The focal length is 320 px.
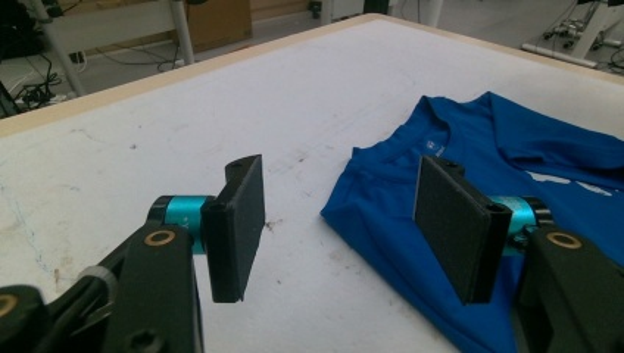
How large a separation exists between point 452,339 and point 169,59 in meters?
2.31

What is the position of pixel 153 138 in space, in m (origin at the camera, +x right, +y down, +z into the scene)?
(-0.146, -0.035, 0.293)

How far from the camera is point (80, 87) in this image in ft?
4.81

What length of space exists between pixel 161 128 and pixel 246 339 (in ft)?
0.73

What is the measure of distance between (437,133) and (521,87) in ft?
0.64

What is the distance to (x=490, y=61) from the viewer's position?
1.553 feet

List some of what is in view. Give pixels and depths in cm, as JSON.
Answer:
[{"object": "shirt", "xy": [532, 168], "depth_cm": 27.6}]

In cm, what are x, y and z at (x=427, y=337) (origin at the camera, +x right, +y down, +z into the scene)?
(6.1, 8.6, 16.9)

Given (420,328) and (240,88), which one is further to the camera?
(240,88)

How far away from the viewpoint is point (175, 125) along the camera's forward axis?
31.1cm

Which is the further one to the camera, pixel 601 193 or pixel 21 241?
pixel 601 193

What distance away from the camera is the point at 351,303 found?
18.1cm

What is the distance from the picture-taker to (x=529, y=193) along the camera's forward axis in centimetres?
25.1

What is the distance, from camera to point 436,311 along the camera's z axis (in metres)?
0.17

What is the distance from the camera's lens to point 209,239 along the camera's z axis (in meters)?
0.08

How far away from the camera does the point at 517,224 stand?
7.8 centimetres

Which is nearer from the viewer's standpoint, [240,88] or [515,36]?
[240,88]

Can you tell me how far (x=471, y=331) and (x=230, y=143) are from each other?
231 mm
